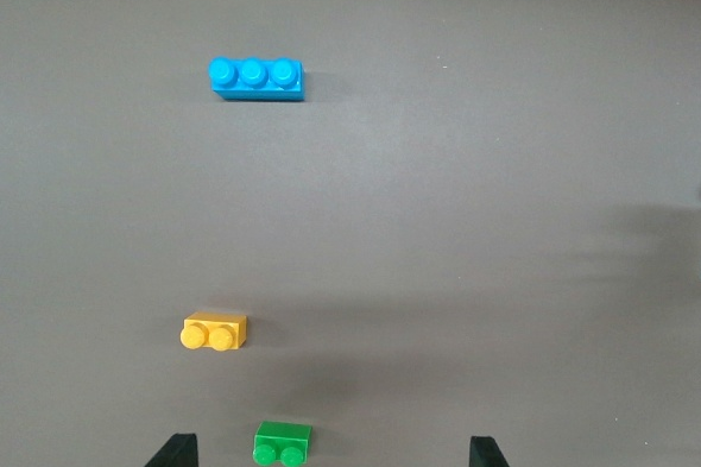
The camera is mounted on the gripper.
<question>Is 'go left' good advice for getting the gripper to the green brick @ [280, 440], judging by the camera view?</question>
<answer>Yes.</answer>
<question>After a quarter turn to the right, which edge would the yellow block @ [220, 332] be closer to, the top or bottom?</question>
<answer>Top.</answer>
